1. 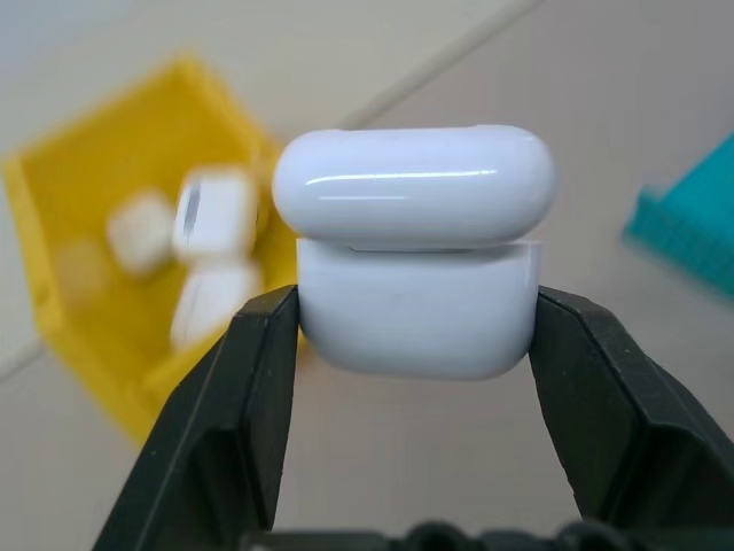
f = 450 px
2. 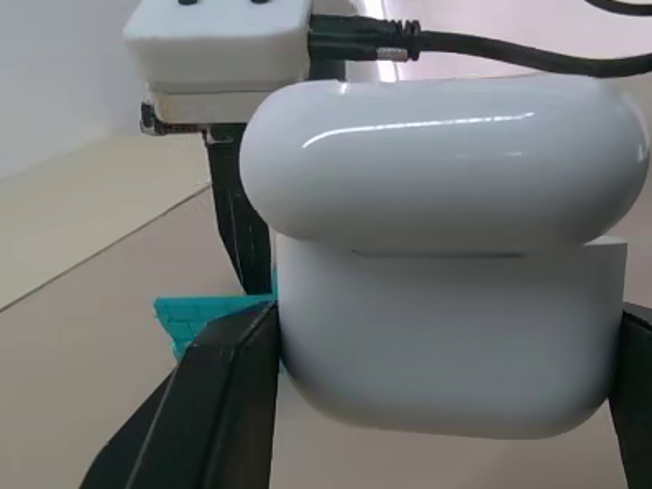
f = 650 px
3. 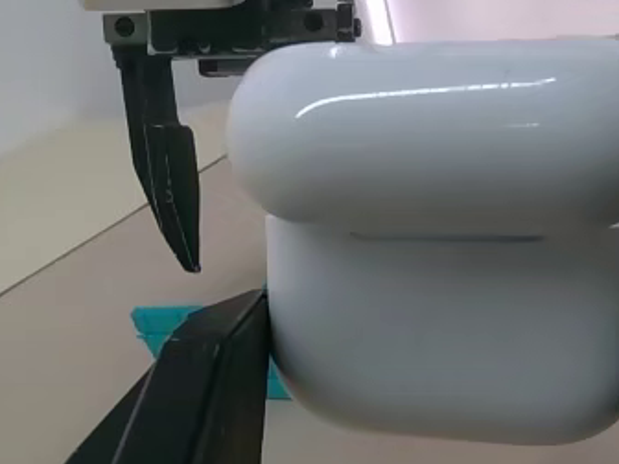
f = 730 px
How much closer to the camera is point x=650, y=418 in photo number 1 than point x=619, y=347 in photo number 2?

2.5 cm.

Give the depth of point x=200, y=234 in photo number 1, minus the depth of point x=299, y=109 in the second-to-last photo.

14.1 cm.

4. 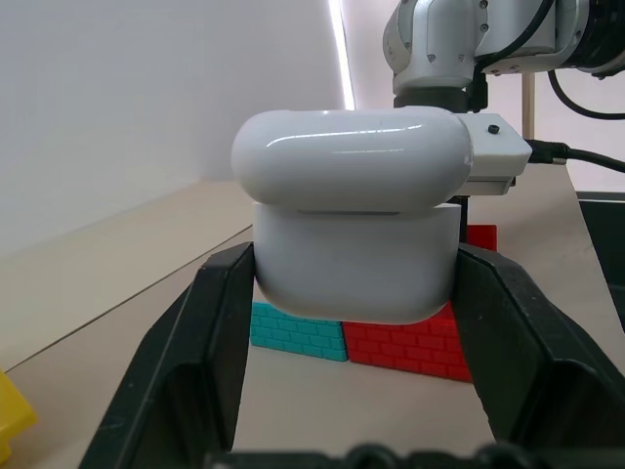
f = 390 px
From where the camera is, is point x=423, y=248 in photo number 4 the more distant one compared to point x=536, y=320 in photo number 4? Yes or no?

Yes.

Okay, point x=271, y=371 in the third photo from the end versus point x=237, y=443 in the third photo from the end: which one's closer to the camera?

Point x=237, y=443 in the third photo from the end.

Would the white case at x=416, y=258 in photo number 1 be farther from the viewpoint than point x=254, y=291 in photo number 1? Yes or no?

No.

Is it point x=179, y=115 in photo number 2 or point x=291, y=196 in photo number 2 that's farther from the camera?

Point x=179, y=115 in photo number 2.

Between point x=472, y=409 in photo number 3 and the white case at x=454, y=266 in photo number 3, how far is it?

1.8 cm.

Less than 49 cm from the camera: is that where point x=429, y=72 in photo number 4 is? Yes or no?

Yes.

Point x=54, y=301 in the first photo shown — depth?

17.5 cm.

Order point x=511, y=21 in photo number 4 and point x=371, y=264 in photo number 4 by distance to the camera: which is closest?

Point x=371, y=264 in photo number 4.

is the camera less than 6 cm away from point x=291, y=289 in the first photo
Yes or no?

No.

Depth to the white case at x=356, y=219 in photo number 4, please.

8.6 cm.

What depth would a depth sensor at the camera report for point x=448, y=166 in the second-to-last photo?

7.2 cm.

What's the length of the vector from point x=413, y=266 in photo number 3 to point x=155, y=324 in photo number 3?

16.8 cm.

